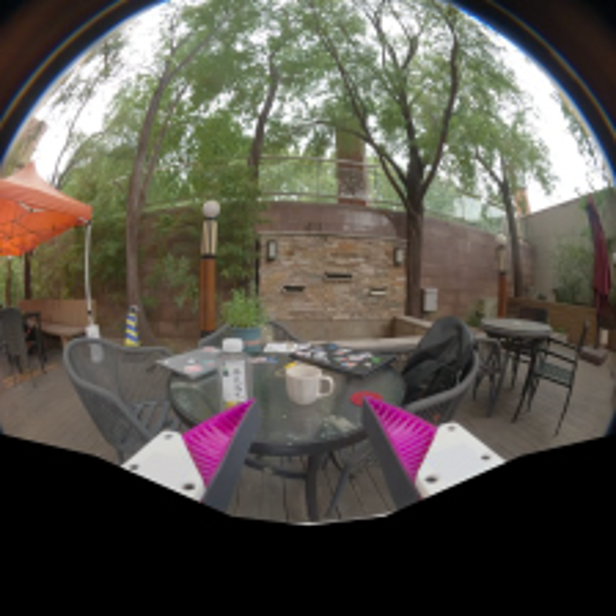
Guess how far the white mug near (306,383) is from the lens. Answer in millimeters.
550 mm

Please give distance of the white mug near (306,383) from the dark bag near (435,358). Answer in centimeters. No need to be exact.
55 cm

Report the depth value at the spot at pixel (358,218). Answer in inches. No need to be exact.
151 in

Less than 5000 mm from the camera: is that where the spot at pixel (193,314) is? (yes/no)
yes

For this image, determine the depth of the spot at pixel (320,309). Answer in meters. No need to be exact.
3.89 m

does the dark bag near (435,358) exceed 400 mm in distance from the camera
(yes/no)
yes

